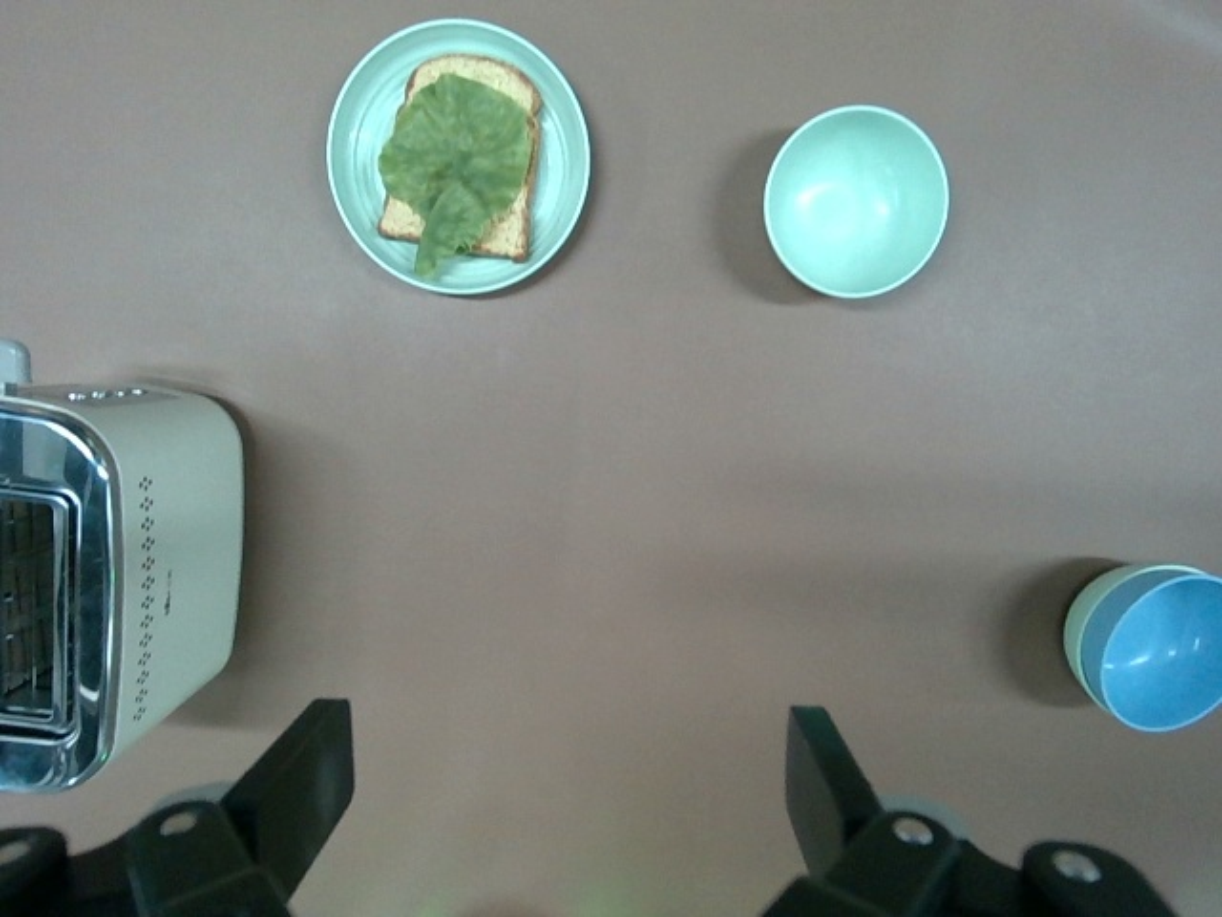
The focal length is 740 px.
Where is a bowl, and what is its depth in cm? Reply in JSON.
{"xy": [854, 190], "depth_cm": 57.5}
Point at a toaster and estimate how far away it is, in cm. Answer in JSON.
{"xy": [121, 476], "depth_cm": 44.7}
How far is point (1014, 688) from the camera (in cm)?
64.9
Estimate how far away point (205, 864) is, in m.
0.095
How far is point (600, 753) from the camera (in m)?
0.654
